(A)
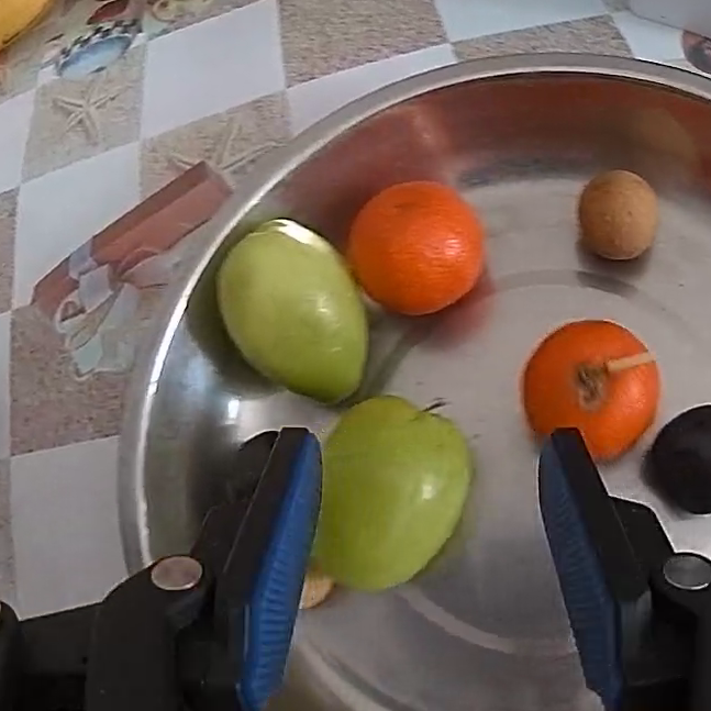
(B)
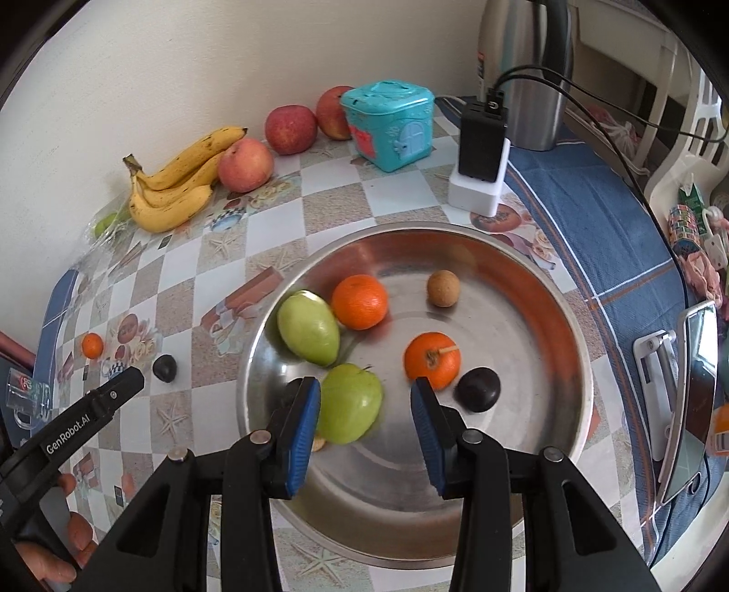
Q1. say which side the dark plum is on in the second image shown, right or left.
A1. right

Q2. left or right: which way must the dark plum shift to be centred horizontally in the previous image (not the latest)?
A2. left

